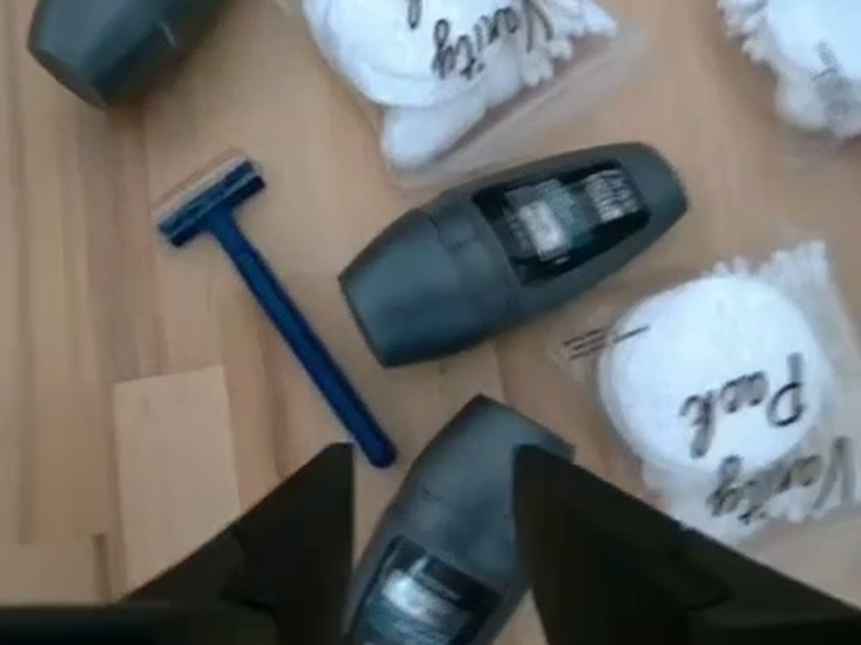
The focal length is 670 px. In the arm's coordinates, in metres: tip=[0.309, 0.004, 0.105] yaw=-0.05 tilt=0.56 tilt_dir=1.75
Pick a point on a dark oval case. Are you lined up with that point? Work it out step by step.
Dark oval case: at (438, 554)
Where the gripper would land: (453, 485)
Offset right in the picture: about -0.004 m
Offset up in the picture: about -0.018 m
Picture right, in the arm's axes = (cos(yaw), sin(yaw)) = (cos(-0.05), sin(-0.05)) = (0.999, -0.050)
Picture up, in the arm's axes = (-sin(yaw), cos(yaw)) = (0.050, 0.999)
Move = offset right * picture right + offset up * picture up = -0.004 * (0.999, -0.050) + (-0.018) * (0.050, 0.999) = (-0.005, -0.018) m
Goal = tip + move = (0.309, 0.004) + (-0.005, -0.018) = (0.304, -0.014) m
Distance to move = sqrt((-0.005)^2 + (-0.018)^2) = 0.019 m
Lined up (within 0.02 m)? 0.019 < 0.02, so yes
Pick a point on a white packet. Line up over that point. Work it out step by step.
White packet: at (745, 401)
Where the gripper would land: (453, 485)
Offset right in the picture: about 0.083 m
Offset up in the picture: about 0.023 m
Picture right, in the arm's axes = (cos(yaw), sin(yaw)) = (cos(-0.05), sin(-0.05)) = (0.999, -0.050)
Picture up, in the arm's axes = (-sin(yaw), cos(yaw)) = (0.050, 0.999)
Move = offset right * picture right + offset up * picture up = 0.083 * (0.999, -0.050) + 0.023 * (0.050, 0.999) = (0.084, 0.019) m
Goal = tip + move = (0.309, 0.004) + (0.084, 0.019) = (0.393, 0.023) m
Distance to move = sqrt(0.084^2 + 0.019^2) = 0.086 m
Lined up already (within 0.02 m)? 0.086 >= 0.02, so no
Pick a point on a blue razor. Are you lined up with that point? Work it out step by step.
Blue razor: at (295, 330)
Where the gripper would land: (453, 485)
Offset right in the picture: about -0.052 m
Offset up in the picture: about 0.049 m
Picture right, in the arm's axes = (cos(yaw), sin(yaw)) = (cos(-0.05), sin(-0.05)) = (0.999, -0.050)
Picture up, in the arm's axes = (-sin(yaw), cos(yaw)) = (0.050, 0.999)
Move = offset right * picture right + offset up * picture up = -0.052 * (0.999, -0.050) + 0.049 * (0.050, 0.999) = (-0.049, 0.052) m
Goal = tip + move = (0.309, 0.004) + (-0.049, 0.052) = (0.260, 0.056) m
Distance to move = sqrt((-0.049)^2 + 0.052^2) = 0.071 m
Lined up (within 0.02 m)? 0.071 >= 0.02, so no
